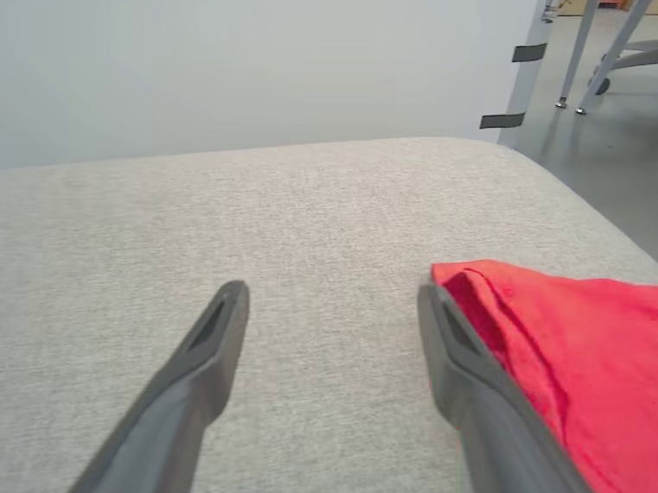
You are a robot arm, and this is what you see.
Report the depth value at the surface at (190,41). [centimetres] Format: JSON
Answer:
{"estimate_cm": 50.5}
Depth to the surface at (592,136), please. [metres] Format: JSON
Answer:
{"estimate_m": 1.420}
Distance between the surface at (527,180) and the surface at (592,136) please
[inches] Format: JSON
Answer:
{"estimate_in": 51.5}
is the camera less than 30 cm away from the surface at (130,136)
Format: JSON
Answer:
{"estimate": false}
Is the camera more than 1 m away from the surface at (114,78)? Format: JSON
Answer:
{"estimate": false}
